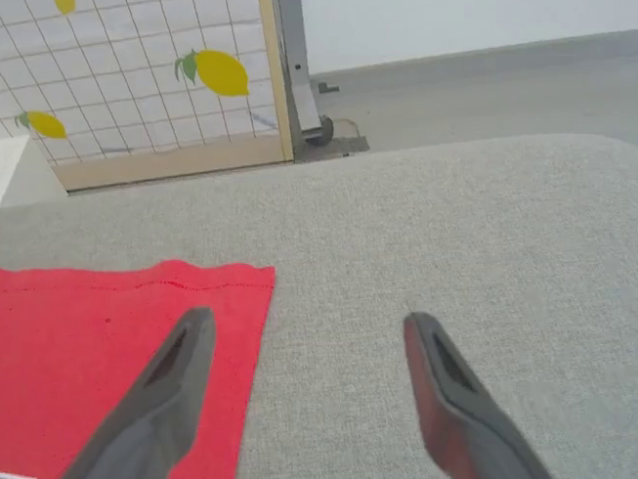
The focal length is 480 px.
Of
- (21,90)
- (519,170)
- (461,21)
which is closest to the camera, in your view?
(519,170)

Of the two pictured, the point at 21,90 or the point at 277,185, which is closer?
the point at 277,185

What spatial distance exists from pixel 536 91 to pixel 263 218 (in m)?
0.918

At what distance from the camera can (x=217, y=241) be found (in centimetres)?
35.3

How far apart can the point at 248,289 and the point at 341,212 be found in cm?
9.9

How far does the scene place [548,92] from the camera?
1.072 m

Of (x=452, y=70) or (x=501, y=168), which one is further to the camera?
(x=452, y=70)

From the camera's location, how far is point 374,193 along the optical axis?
0.387m

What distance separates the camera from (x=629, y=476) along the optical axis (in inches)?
9.38

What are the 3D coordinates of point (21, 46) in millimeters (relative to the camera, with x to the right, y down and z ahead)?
(-471, -307, 759)

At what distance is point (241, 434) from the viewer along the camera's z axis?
0.250 metres

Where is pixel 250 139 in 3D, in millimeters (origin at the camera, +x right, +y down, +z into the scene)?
(-129, -190, 933)

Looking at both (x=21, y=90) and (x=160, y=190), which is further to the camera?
(x=21, y=90)

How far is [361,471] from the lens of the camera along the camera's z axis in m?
0.237

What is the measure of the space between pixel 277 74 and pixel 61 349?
662mm

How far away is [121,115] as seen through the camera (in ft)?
2.846

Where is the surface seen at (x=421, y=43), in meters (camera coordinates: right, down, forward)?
(0.208, -0.396, 1.024)

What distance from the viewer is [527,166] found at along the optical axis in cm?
40.4

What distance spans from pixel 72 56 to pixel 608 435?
860 millimetres

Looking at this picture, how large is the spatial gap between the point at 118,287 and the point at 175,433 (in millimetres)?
272

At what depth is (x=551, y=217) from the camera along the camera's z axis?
36.0cm

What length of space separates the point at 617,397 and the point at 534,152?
0.222 m

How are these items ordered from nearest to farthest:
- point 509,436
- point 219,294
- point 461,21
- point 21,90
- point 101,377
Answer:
point 509,436, point 101,377, point 219,294, point 21,90, point 461,21
